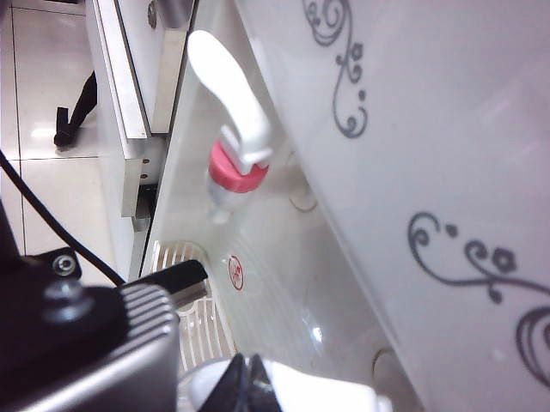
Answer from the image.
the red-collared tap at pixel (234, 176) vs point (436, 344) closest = Point (436, 344)
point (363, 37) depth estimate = 3.2 inches
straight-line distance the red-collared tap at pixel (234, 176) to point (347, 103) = 2.3 inches
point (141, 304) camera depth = 2.6 inches
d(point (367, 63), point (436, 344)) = 2.3 inches
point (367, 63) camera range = 3.2 inches
